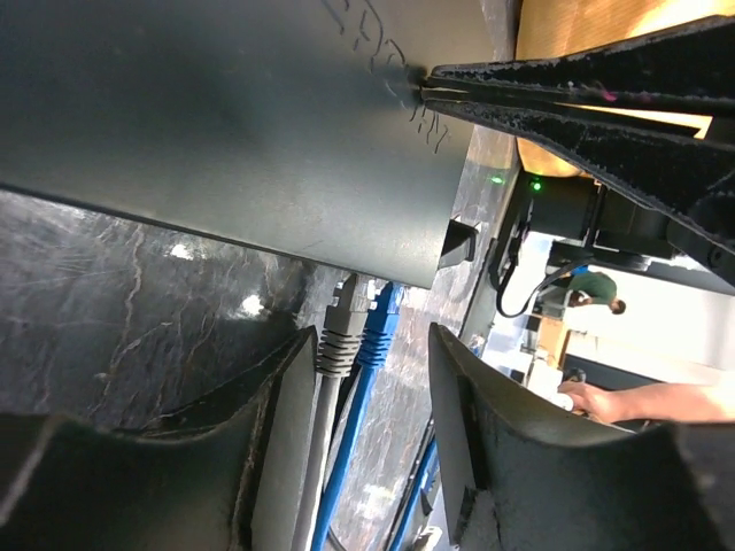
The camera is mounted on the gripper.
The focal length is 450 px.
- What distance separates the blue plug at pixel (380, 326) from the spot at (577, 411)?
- 957 mm.
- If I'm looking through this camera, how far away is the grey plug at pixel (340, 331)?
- 139 mm.
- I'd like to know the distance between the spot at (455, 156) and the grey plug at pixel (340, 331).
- 78 mm.
